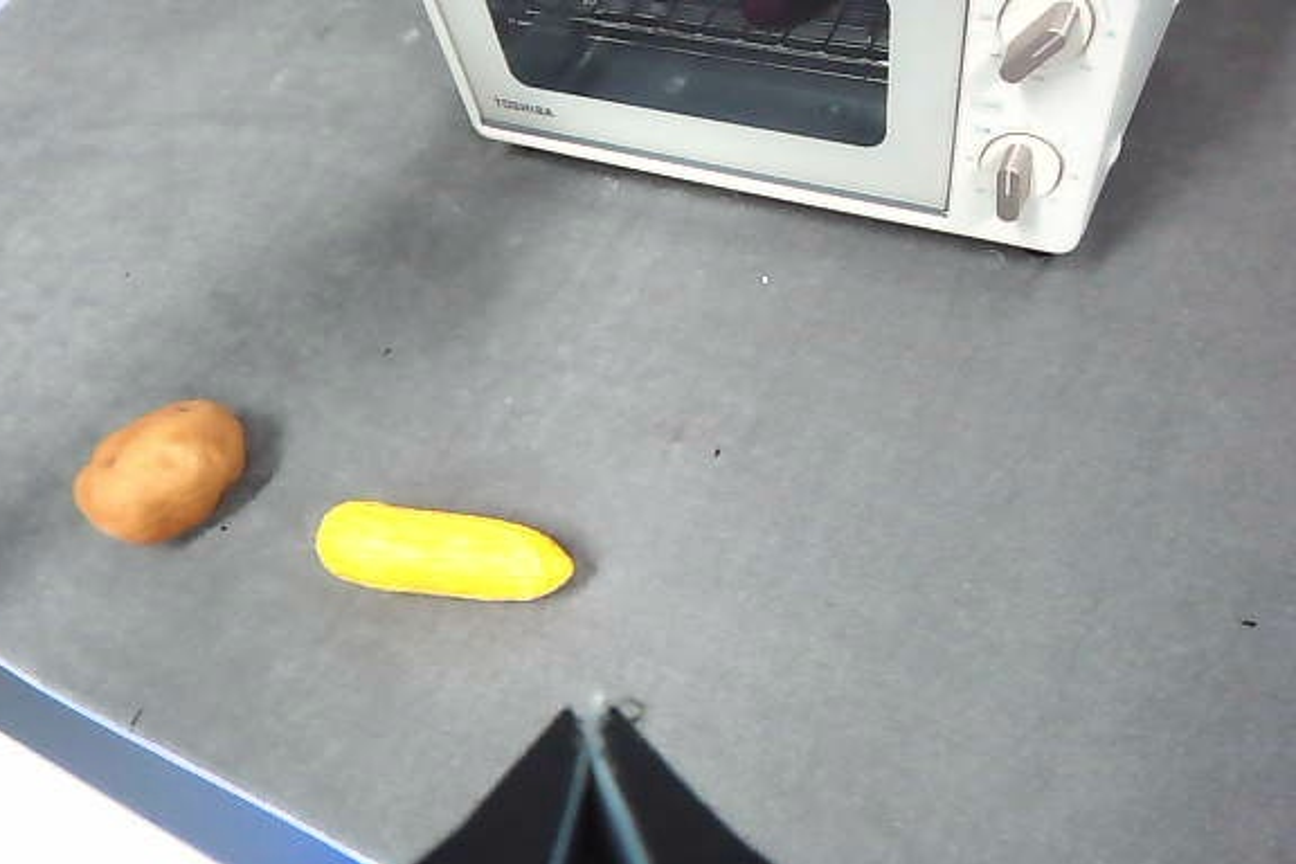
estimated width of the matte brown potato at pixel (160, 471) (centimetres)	7
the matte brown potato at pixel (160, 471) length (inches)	4
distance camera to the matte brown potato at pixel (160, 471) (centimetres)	53
